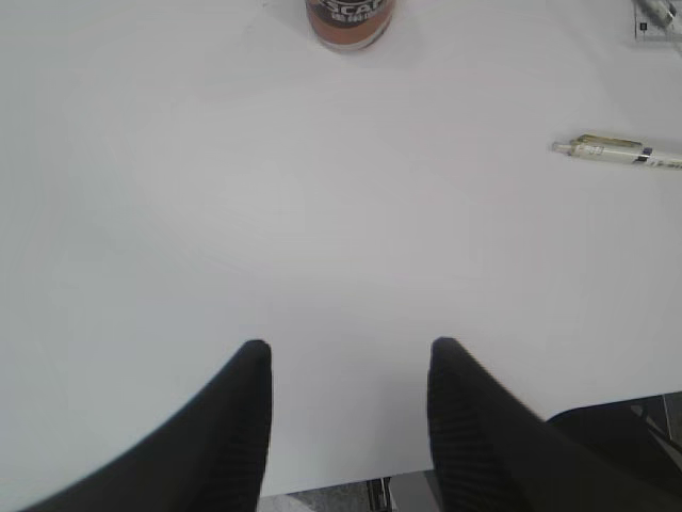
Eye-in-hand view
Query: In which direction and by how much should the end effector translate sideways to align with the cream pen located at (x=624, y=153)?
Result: 18.3cm right
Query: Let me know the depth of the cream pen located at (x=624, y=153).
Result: ~34.9cm
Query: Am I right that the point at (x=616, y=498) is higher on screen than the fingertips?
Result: no
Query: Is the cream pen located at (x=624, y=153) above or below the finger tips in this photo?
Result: above
